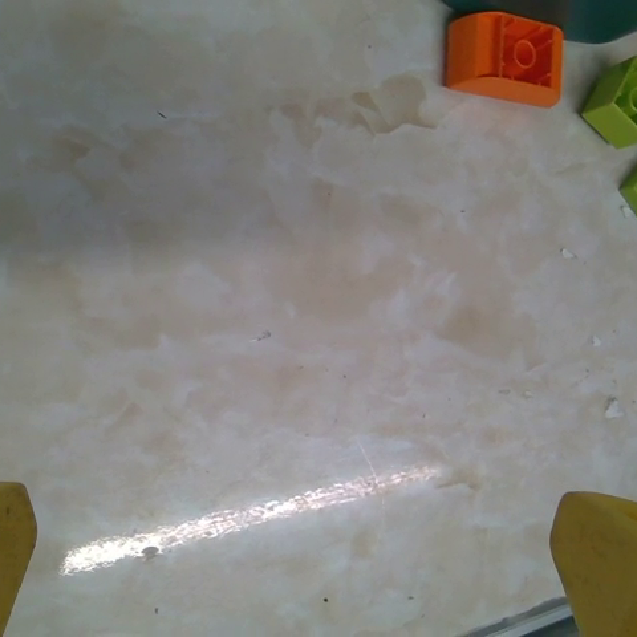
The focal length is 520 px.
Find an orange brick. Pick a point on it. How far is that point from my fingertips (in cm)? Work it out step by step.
Where the fingertips would meet: at (294, 513), depth: about 9.4 cm
Orange brick: at (503, 56), depth: about 24.9 cm
Ahead = object depth - fingertip depth = 24.9 - 9.4 = 15.5 cm
Right of the fingertips: about 10.2 cm
Down from the fingertips: about -16.3 cm
Distance = sqrt(ahead^2 + right^2 + down^2) = sqrt(15.5^2 + 10.2^2 + (-16.3)^2) = 24.7 cm
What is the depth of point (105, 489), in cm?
21.6
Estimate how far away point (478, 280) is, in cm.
27.0
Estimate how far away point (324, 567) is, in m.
0.249
